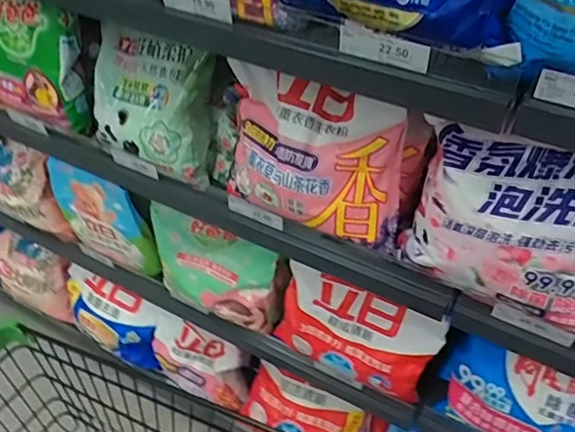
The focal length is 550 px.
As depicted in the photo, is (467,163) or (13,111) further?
(13,111)

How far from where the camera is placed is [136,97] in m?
0.91

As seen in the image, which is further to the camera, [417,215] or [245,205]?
[245,205]

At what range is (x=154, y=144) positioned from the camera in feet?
2.96

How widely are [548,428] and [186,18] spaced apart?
0.80m

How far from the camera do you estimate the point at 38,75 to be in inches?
38.16

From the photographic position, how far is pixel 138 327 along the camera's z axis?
4.542 ft

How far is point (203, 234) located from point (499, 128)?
604 millimetres

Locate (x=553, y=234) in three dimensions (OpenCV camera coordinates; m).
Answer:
(0.303, 0.021, 0.618)

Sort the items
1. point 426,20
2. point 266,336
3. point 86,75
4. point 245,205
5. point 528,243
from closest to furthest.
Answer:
point 426,20, point 528,243, point 245,205, point 86,75, point 266,336

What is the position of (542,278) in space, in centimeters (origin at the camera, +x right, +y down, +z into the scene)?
(30.2, 7.4, 64.5)

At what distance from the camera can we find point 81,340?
1.60 meters

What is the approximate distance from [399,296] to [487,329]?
0.420 ft

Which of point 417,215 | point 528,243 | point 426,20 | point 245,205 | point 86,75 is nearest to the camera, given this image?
point 426,20

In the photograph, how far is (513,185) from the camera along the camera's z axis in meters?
0.65

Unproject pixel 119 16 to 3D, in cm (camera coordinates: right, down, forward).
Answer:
(-23.2, -27.6, 75.8)

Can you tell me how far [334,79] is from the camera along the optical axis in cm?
61.2

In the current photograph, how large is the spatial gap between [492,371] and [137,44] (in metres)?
0.79

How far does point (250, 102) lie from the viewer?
79.3 centimetres

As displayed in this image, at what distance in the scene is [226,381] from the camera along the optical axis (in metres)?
1.34

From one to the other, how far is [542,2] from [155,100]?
608mm

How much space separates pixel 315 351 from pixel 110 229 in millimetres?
503

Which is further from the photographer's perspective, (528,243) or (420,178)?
(420,178)
